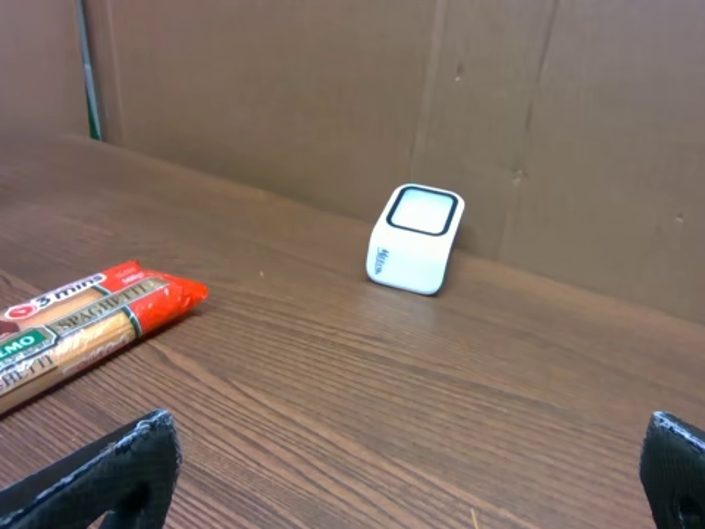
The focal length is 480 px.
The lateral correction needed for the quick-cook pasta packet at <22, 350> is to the left.
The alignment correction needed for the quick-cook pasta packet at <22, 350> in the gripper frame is 263 millimeters left and 116 millimeters down.
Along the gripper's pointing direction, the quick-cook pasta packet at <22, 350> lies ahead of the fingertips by 192 millimeters.
